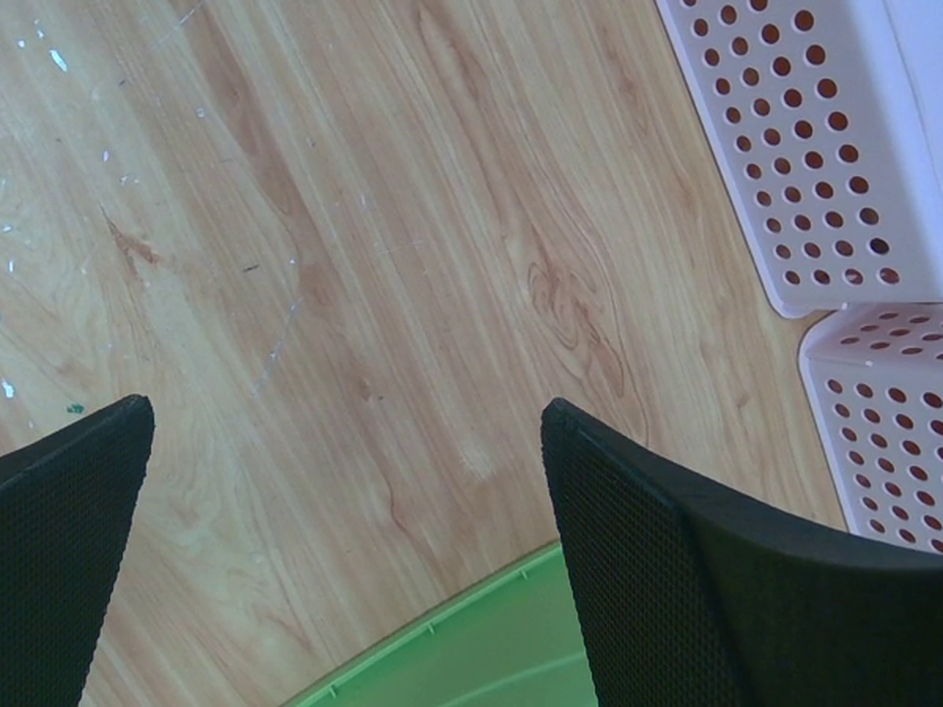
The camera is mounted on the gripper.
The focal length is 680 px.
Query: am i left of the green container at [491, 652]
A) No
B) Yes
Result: B
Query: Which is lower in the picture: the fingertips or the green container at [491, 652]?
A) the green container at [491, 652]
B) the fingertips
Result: A
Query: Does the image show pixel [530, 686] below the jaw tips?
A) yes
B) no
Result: A
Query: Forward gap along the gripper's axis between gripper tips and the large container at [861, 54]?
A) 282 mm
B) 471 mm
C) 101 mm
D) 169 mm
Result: D
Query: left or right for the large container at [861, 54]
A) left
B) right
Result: B
